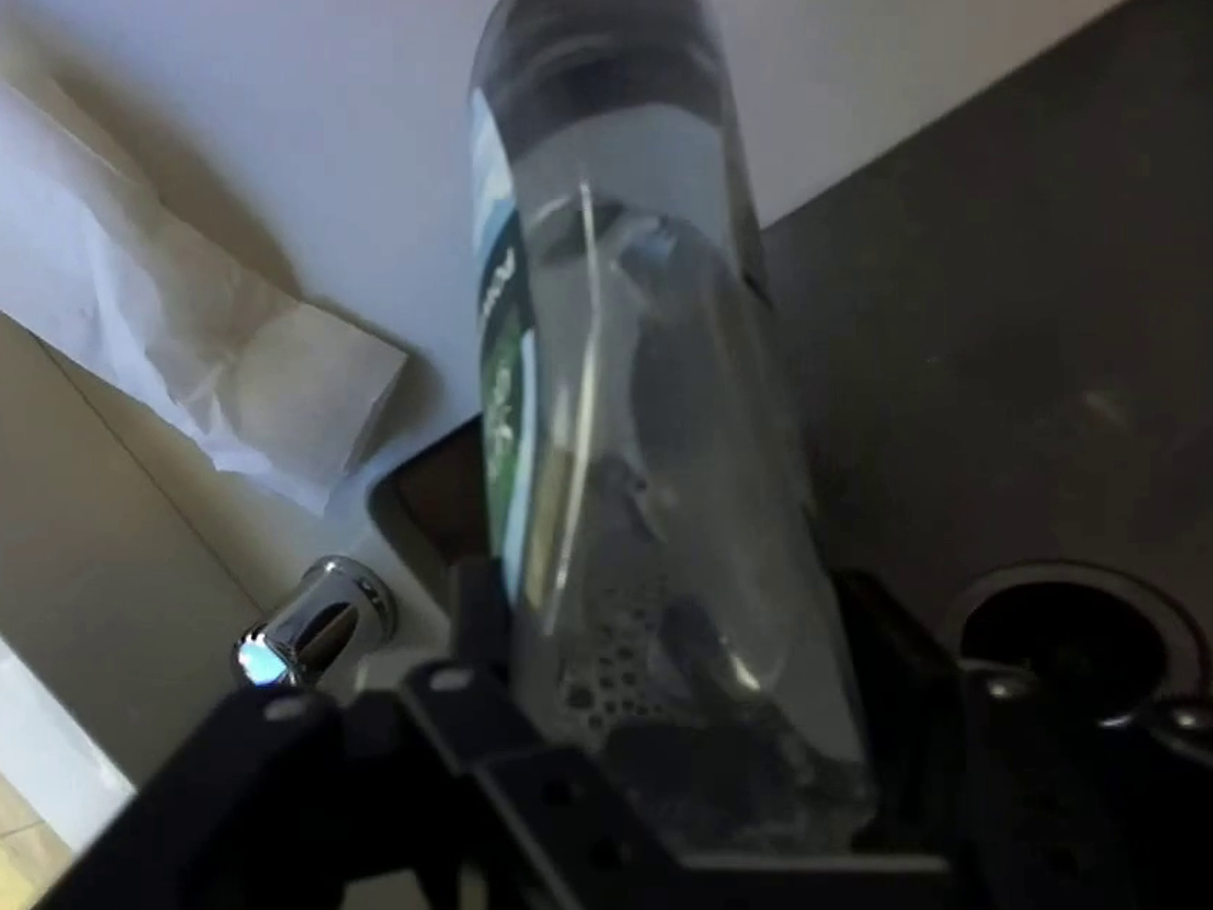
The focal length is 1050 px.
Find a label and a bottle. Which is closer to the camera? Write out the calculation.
Label: at (509, 310), depth: about 17.4 cm
Bottle: at (681, 657), depth: about 14.5 cm
Depths: 14.5 < 17.4
Answer: bottle
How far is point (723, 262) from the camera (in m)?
0.167
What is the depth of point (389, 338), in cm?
37.6
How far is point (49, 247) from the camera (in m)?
0.378
